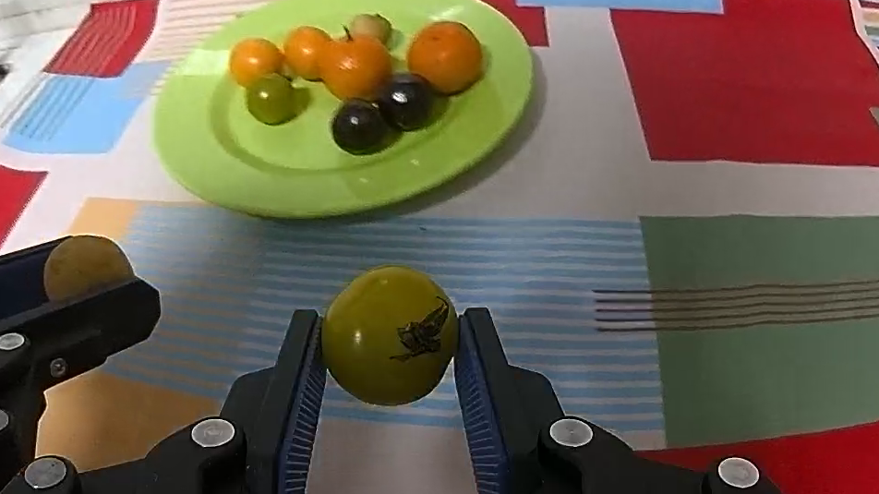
Tell me whether the plate at <196, 166> has to head closer to the camera or farther from the camera to reach the yellow-green tomato at <389, 333>.
Answer:
closer
Compared with the kiwi, is the colourful patchwork cloth at <751, 111> closer to the camera or farther from it?
Answer:
farther
Is the yellow-green tomato at <389, 333> narrow enough for gripper fingers that max out at 1 cm? Answer yes or no.
Answer:
No
Direction check: does moving the yellow-green tomato at <389, 333> to the colourful patchwork cloth at <751, 111> mean going left or right in the image?
Answer:
right
When the plate at <196, 166> is moved to the colourful patchwork cloth at <751, 111>, does it go right or left in the photo?
Answer:
right
